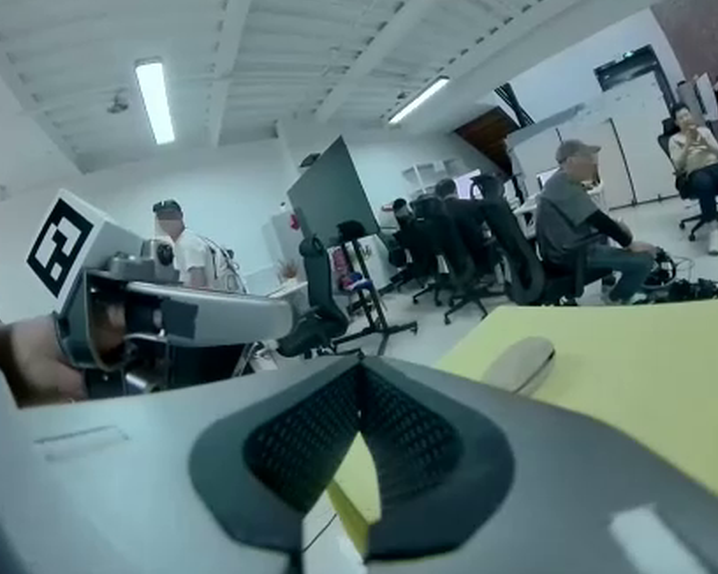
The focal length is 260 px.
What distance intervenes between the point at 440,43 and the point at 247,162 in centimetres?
300.2

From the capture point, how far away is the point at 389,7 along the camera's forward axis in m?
1.556

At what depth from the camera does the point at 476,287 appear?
240.9 cm

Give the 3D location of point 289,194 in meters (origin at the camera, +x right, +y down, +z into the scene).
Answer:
(-0.719, -0.920, 2.532)

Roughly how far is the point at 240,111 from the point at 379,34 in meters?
1.907

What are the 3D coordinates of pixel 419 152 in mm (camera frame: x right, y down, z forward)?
(1125, -2433, 4339)

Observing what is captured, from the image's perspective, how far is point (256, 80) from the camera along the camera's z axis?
214.4 cm

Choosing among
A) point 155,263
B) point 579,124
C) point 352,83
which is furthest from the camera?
point 579,124

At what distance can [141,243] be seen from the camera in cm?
18.6

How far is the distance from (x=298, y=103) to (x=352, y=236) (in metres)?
2.342

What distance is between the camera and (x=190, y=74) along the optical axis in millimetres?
1677

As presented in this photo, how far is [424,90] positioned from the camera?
2.709 meters

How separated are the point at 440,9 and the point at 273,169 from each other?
9.383 ft

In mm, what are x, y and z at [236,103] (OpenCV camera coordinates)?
(-1466, -2064, 2437)

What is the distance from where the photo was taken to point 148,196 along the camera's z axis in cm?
259.1

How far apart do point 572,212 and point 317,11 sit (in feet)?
8.022

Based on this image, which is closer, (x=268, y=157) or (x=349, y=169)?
(x=349, y=169)

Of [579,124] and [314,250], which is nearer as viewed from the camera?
[314,250]

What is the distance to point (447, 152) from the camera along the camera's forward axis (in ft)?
14.970

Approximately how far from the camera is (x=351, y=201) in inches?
71.40

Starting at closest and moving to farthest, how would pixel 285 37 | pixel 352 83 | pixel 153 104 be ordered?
1. pixel 153 104
2. pixel 285 37
3. pixel 352 83

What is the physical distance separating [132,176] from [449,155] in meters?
5.220

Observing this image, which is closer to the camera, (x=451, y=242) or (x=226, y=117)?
(x=451, y=242)
